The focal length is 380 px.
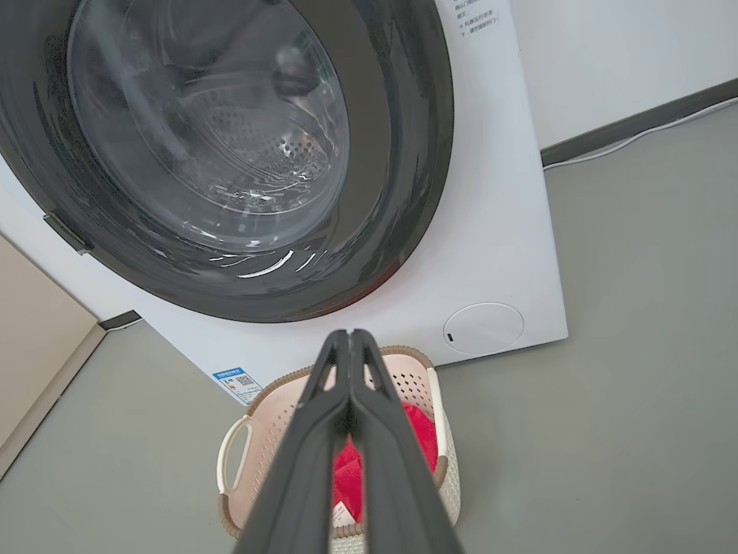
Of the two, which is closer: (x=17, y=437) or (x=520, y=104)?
(x=520, y=104)

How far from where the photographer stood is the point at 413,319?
59.1 centimetres

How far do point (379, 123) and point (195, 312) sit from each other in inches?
14.24

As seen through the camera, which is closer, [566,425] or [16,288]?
[566,425]

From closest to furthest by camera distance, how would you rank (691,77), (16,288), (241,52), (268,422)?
1. (241,52)
2. (268,422)
3. (691,77)
4. (16,288)

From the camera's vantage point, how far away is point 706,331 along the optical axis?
1.709 feet

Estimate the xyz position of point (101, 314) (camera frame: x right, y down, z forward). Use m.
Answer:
(-1.241, 0.170, 1.669)

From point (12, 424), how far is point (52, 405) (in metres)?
0.156

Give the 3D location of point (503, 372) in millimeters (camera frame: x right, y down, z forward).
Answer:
(212, 153, 610)

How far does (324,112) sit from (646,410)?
0.524m

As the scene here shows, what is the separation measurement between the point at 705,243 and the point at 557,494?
0.480 metres

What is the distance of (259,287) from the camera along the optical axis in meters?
0.504

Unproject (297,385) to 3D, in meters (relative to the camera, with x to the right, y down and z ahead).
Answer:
(-0.113, 0.168, 0.576)

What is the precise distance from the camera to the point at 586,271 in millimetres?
702

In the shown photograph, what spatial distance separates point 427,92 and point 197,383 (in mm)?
900

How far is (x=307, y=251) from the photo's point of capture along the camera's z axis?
47.9cm

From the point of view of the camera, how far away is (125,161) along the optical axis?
1.526ft

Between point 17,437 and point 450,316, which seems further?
point 17,437

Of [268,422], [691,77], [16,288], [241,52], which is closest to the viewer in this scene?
[241,52]

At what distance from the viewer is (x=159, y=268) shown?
507 millimetres

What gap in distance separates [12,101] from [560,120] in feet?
3.929

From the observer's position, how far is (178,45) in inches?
15.62

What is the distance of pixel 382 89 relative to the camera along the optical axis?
0.365 metres
